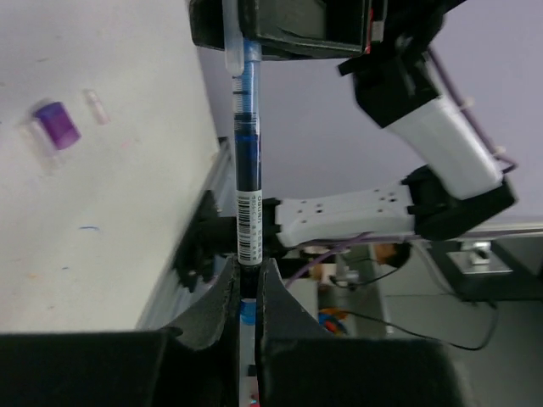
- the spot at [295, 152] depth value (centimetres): 78.9
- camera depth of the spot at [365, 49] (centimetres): 15.0
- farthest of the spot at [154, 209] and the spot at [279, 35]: spot at [154, 209]
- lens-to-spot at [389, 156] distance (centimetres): 77.7
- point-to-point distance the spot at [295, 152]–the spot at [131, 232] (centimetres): 49.0
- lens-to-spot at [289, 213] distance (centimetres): 51.0
